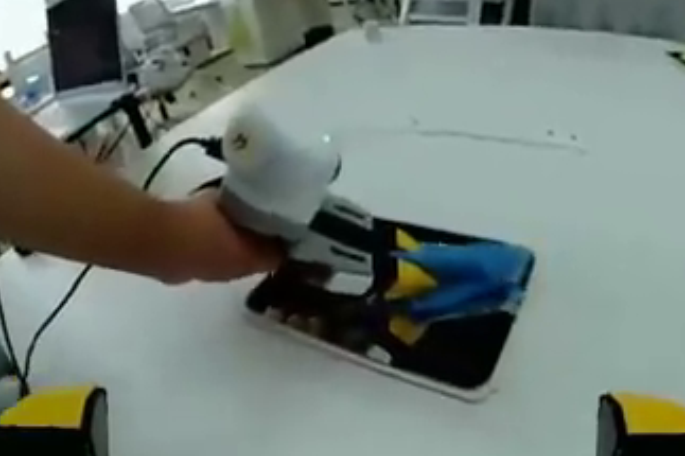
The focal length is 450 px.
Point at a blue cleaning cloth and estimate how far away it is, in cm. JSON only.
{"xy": [482, 276], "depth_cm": 33.8}
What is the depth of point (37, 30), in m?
3.474
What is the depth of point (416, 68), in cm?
85.6
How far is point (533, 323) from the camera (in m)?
0.315
